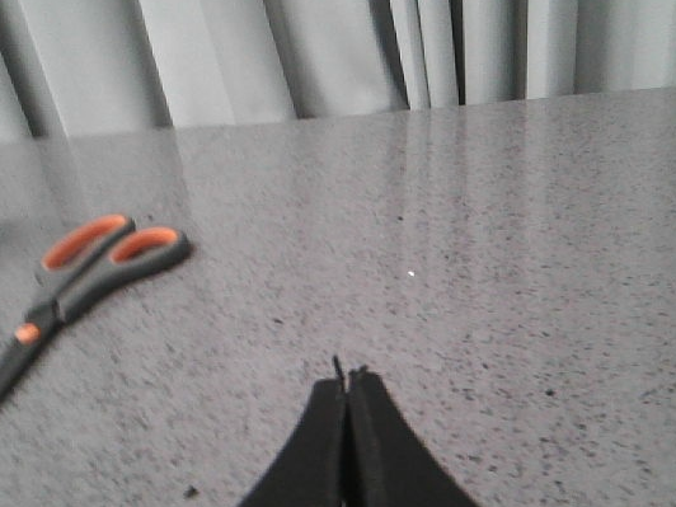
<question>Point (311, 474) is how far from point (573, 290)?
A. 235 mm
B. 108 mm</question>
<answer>A</answer>
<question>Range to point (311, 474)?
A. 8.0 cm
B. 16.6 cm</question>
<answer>A</answer>
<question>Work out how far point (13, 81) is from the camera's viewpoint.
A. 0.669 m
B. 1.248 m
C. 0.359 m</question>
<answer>A</answer>
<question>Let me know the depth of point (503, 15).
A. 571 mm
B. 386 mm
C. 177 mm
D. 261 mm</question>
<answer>A</answer>
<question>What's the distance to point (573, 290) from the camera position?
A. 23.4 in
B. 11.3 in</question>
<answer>B</answer>
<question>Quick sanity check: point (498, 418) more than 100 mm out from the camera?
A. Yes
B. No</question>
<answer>A</answer>
